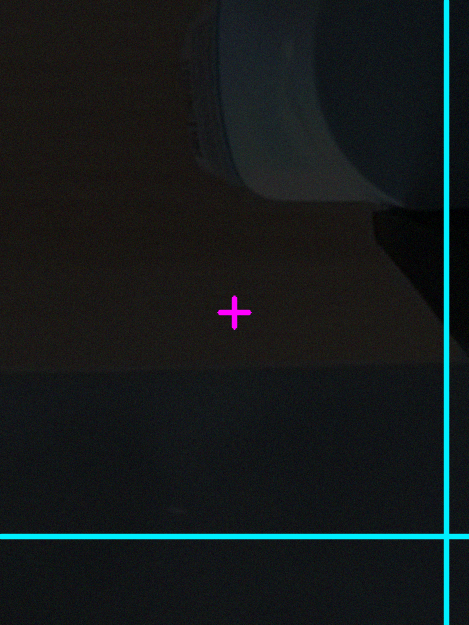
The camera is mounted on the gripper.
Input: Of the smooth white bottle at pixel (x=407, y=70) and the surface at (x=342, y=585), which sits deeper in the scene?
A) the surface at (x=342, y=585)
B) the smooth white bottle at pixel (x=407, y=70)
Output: A
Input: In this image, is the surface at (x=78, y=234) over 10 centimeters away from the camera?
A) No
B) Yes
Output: B
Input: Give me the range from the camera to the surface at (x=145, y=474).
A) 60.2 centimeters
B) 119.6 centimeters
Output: B
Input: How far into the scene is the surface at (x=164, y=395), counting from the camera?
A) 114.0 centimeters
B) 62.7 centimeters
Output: A
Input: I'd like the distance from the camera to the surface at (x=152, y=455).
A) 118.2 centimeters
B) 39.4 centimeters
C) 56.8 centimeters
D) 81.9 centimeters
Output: A
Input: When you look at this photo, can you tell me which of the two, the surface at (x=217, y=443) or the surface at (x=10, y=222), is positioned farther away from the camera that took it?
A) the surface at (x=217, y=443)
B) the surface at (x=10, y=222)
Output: A
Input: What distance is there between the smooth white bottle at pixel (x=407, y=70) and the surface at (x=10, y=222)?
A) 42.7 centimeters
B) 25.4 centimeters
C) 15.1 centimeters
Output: C
